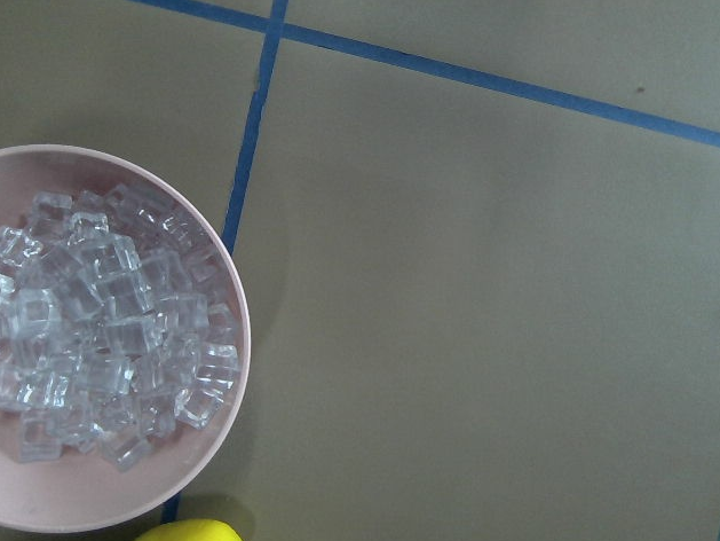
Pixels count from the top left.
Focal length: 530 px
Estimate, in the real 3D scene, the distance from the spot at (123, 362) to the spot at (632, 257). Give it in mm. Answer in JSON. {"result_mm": 351}
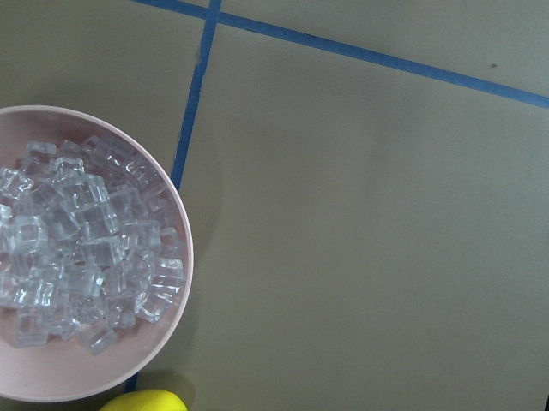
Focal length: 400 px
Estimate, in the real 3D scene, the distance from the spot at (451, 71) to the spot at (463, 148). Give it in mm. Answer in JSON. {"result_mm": 72}
